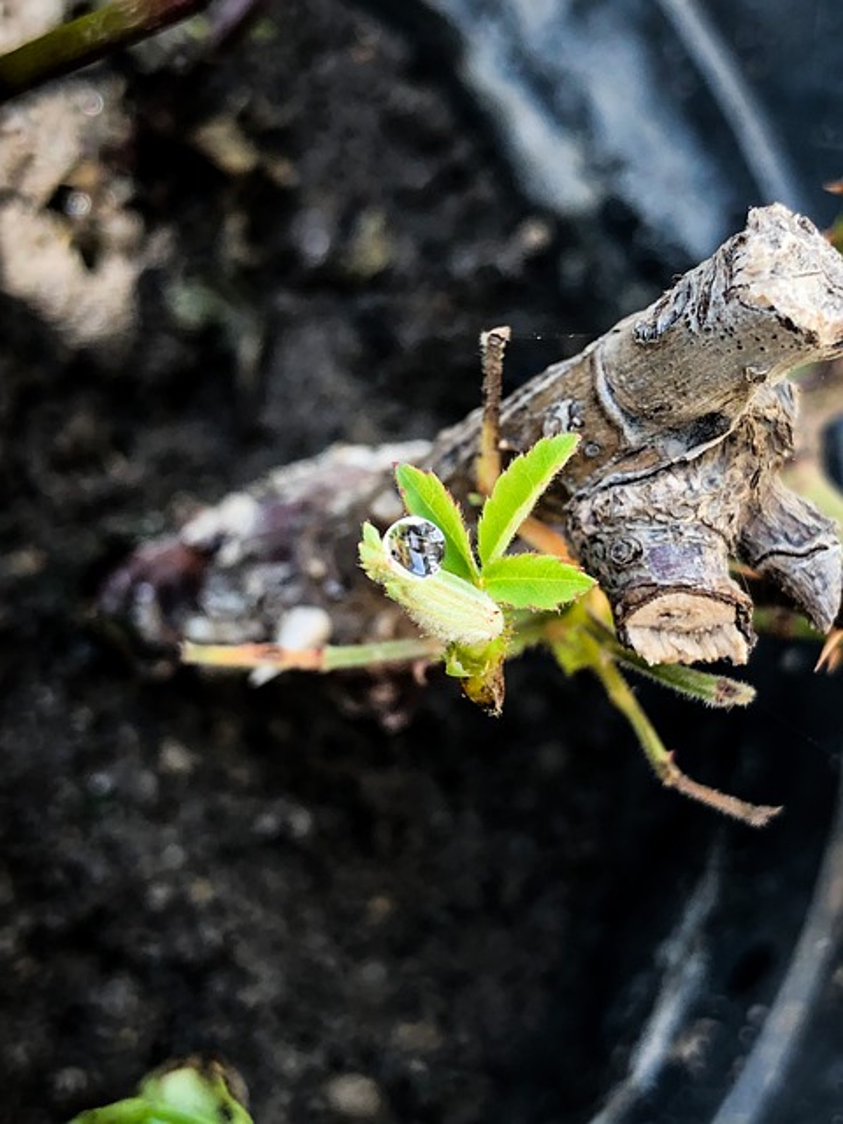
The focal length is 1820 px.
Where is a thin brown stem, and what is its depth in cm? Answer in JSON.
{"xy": [490, 406], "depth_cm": 19.4}
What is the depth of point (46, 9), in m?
0.249
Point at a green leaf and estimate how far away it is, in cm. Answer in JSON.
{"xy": [520, 492], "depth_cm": 17.2}
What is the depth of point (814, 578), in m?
0.184
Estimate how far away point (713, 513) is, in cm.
17.9
